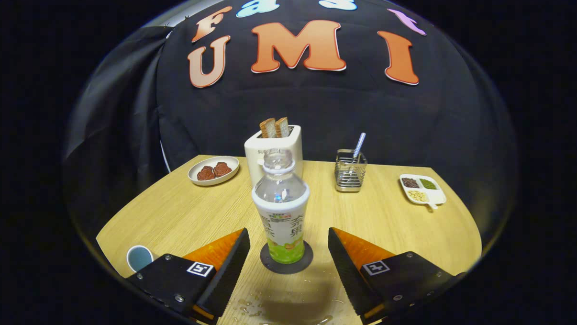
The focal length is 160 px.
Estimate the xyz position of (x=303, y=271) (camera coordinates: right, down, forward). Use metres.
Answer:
(0.024, 0.203, 0.196)

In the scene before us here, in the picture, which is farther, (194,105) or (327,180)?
(194,105)

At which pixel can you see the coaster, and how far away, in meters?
[286, 266], 0.199 meters

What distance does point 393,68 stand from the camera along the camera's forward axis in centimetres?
35.6

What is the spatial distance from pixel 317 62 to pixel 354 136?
12.96 inches

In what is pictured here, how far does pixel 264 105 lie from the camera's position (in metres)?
0.562

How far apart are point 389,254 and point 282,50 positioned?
651 mm

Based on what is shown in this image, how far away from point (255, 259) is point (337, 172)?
316 mm

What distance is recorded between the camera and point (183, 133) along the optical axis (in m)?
0.783

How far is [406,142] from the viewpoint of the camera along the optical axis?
1.539ft

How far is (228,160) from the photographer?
0.577 metres

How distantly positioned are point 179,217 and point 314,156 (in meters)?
0.520

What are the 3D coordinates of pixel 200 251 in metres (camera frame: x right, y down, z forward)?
(-0.069, 0.078, 0.088)

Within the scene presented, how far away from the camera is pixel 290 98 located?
520 mm

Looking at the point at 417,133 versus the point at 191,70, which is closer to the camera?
the point at 417,133

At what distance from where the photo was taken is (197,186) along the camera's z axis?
45.2 centimetres

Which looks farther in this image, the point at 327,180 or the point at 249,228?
the point at 327,180

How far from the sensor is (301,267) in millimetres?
197
